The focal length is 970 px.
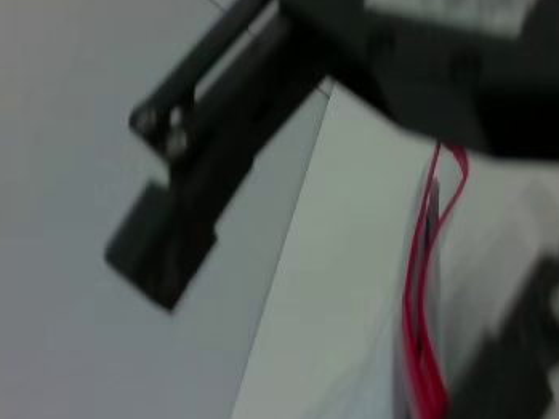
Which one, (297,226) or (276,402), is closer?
(276,402)

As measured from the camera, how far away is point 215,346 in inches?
22.87

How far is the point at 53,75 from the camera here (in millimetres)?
572

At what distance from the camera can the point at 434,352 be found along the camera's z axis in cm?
46.1

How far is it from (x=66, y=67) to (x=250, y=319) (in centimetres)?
19.3

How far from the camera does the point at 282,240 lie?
665 mm

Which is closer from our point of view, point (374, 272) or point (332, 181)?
point (374, 272)

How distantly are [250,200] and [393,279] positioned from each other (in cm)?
15.7

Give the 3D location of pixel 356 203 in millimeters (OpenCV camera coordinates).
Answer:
(48, -3, 624)

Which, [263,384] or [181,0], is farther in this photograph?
[181,0]

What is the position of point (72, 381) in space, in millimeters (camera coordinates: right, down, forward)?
(-107, 90, 500)

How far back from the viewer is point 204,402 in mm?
558

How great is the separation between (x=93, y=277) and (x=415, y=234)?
17.8cm

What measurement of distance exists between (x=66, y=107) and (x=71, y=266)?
0.102 m

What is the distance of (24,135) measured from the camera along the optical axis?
53.7cm

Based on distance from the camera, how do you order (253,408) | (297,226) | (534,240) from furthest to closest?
(297,226) > (253,408) > (534,240)

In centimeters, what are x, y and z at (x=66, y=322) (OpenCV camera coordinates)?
(-11.3, 6.0, 51.1)

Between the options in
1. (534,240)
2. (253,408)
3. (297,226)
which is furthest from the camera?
(297,226)

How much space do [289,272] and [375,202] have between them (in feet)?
0.247

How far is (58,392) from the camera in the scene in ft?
1.611

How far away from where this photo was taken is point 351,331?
20.77 inches

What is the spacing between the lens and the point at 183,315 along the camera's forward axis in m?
0.573

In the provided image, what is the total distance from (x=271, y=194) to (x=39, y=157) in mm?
189
